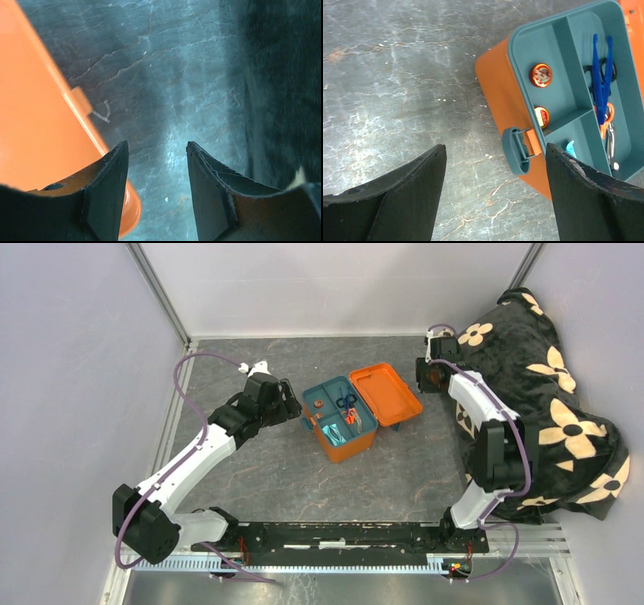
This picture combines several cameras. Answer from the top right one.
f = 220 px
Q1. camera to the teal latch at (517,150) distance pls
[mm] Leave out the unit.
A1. 214

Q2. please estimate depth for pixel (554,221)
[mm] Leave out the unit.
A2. 388

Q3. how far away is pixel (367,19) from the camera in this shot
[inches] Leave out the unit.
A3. 10.6

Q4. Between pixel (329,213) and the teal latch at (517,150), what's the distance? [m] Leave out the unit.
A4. 0.179

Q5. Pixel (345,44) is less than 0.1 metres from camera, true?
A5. no

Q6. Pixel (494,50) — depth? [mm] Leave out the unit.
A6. 235

